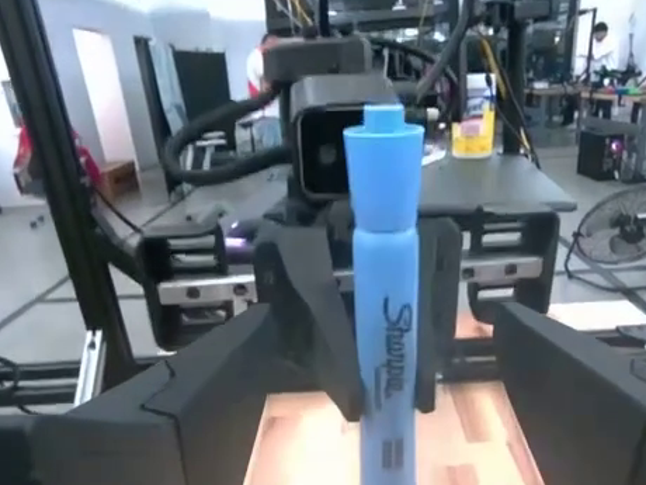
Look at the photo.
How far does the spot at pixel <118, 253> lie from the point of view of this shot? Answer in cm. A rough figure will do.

54cm

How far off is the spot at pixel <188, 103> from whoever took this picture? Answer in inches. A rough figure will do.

178in

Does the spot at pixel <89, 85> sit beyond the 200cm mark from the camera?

yes

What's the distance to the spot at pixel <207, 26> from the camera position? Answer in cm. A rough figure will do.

492cm

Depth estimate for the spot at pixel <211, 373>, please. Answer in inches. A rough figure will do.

3in

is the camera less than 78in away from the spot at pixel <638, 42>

no

